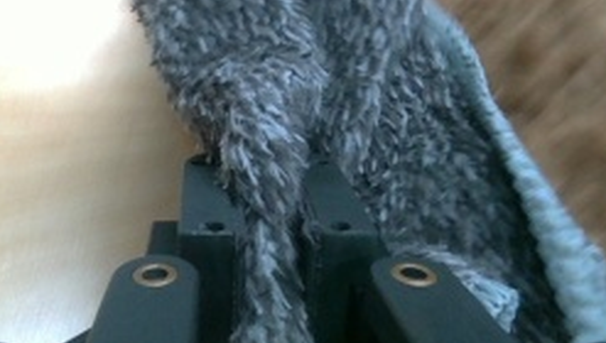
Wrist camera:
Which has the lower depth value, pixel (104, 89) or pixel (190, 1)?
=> pixel (190, 1)
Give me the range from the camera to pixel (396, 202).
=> approx. 13.0 centimetres
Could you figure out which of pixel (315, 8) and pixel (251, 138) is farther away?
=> pixel (315, 8)
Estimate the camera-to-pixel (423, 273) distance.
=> approx. 8.0 centimetres
